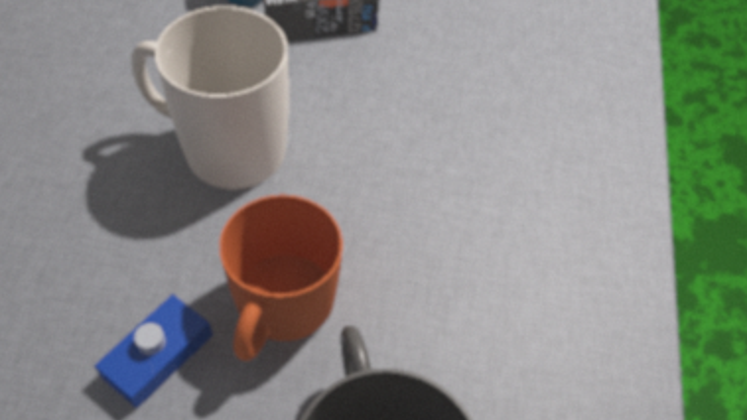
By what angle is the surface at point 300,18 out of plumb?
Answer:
0 degrees.
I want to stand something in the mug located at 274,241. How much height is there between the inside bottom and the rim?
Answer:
6 cm.
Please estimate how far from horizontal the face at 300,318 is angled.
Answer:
86 degrees.
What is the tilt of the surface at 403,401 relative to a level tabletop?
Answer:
88 degrees.
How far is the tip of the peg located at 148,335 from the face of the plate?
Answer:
1 cm.
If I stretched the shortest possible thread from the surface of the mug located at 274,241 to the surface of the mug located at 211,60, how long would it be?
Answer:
6 cm.
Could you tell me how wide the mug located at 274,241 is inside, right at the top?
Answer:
7 cm.
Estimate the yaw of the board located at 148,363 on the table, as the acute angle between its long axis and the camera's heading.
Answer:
33 degrees.
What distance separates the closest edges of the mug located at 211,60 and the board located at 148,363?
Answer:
10 cm.
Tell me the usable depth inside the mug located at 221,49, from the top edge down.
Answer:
9 cm.
